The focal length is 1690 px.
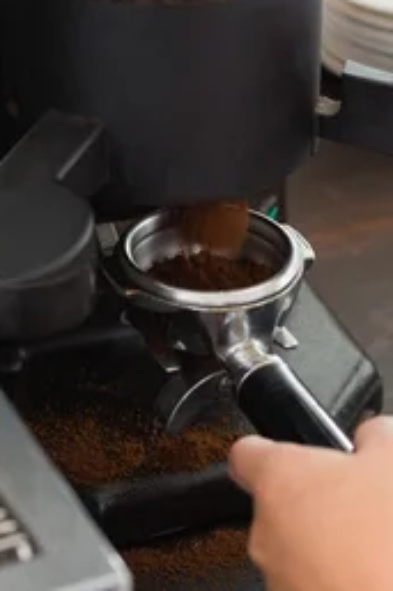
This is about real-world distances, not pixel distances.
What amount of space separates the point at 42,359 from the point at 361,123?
186 millimetres

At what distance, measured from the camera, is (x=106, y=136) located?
705 mm

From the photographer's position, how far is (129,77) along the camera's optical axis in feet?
2.29

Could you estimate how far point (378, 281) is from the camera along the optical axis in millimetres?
1044

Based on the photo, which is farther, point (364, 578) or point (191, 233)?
point (191, 233)

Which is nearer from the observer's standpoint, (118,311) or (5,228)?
(5,228)

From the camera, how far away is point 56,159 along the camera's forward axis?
67 cm

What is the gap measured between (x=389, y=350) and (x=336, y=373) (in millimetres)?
141

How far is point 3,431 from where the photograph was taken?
61 cm

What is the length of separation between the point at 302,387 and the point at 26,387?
0.15m

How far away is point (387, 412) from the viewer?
91 centimetres

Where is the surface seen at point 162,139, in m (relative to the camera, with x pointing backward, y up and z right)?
(-0.71, 0.07, -0.01)

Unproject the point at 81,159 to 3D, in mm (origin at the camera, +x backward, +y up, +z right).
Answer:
(-682, 54, -46)

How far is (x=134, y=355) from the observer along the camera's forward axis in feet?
2.66

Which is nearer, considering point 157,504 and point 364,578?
point 364,578

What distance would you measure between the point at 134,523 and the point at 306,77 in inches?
8.7

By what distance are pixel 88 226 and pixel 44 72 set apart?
115 mm

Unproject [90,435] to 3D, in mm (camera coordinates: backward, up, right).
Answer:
(-806, -67, -50)

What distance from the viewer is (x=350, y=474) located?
66cm

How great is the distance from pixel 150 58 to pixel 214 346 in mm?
141

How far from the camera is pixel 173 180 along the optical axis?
717mm
